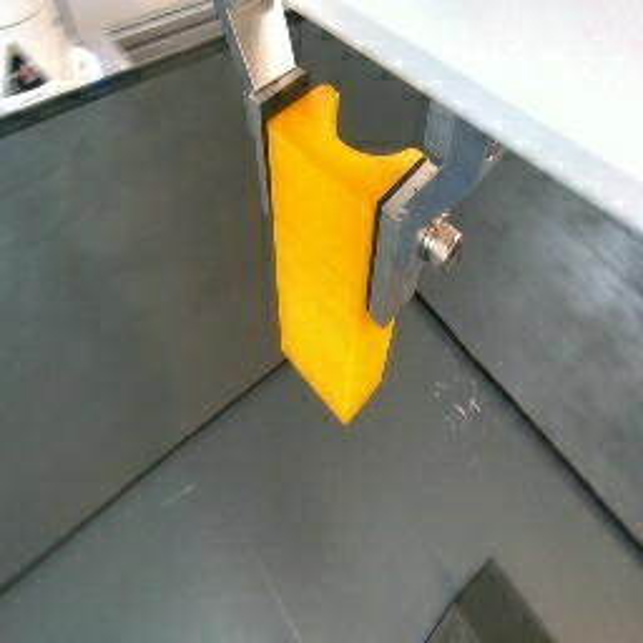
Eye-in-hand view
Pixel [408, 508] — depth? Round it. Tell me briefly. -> Pixel [408, 508] has a depth from the camera of 33 centimetres.
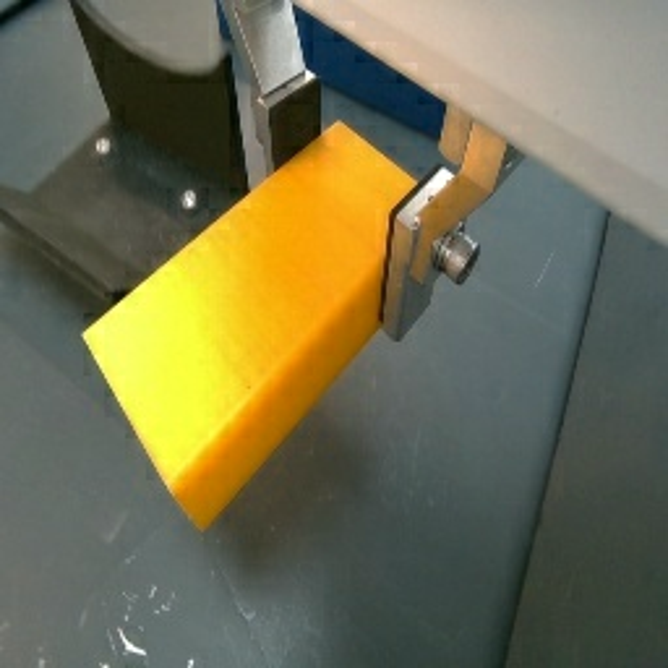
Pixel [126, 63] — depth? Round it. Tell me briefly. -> Pixel [126, 63] has a depth from the camera of 25 centimetres.
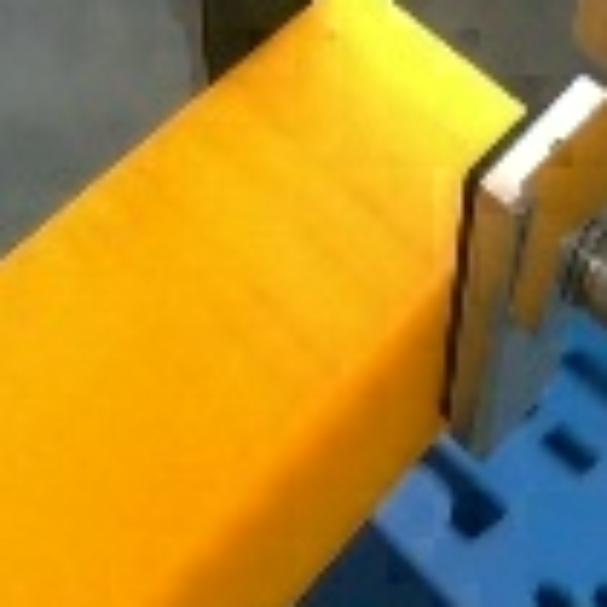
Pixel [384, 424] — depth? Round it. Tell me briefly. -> Pixel [384, 424] has a depth from the camera of 12 centimetres.
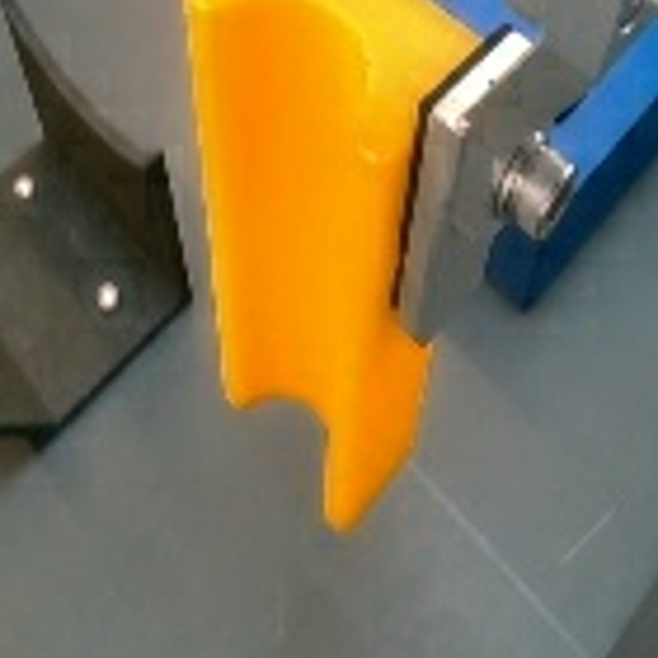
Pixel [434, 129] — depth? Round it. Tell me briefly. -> Pixel [434, 129] has a depth from the camera of 11 centimetres.
